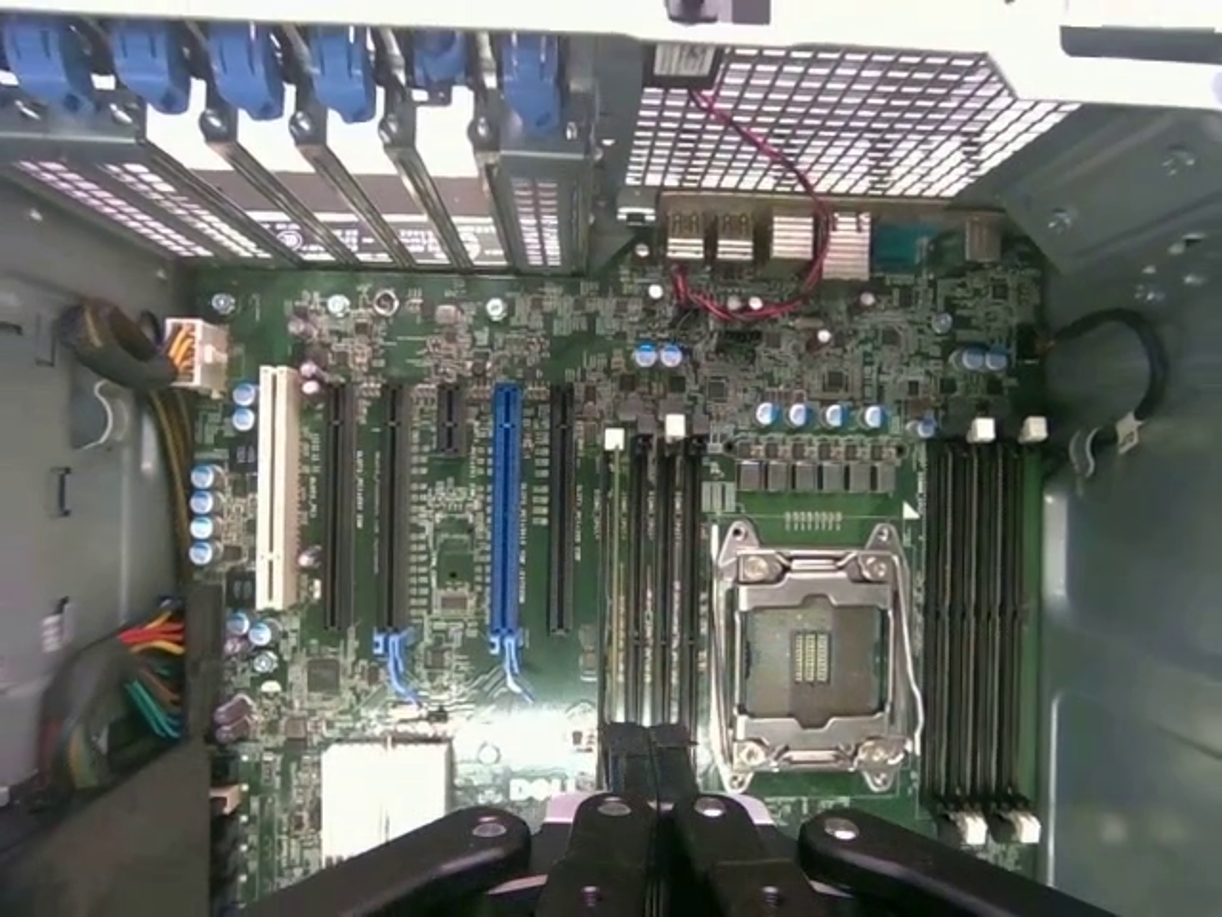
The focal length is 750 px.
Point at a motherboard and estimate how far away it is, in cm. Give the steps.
Location: (516, 514)
Edges: (225, 585), (1036, 559)
Size in the image = sqrt((1036 - 225)^2 + (585 - 559)^2) = 811 px
True size ≈ 30.9 cm
Depth = focal length * true size / size in the image = 750 * 30.9 / 811 = 28.6 cm
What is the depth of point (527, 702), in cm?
28.1
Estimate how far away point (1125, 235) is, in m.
0.212
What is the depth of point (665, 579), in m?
0.283
